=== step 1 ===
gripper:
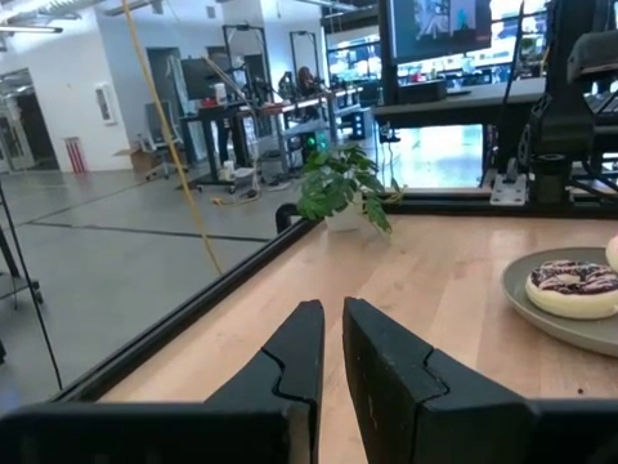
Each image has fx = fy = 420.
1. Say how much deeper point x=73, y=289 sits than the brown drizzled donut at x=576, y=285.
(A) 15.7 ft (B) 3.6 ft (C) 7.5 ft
C
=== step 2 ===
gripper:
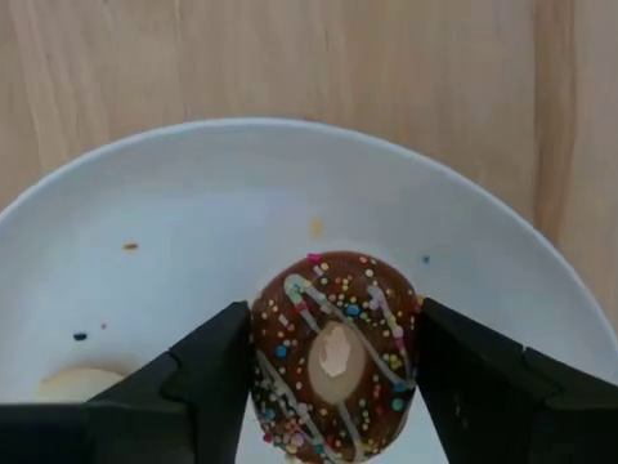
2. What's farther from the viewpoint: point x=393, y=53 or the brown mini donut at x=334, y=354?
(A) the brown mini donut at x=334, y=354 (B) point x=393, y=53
B
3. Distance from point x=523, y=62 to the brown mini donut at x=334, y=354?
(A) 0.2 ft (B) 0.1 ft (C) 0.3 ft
C
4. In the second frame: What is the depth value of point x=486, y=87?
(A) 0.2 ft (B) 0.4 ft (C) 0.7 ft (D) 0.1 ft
B
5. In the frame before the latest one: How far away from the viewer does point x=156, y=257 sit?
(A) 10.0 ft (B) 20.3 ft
A
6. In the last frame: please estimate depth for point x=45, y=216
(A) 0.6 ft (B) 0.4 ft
B
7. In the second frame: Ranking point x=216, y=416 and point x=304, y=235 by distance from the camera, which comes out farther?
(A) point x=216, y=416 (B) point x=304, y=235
B
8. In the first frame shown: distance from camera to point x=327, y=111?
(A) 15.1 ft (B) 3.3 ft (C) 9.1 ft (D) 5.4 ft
A
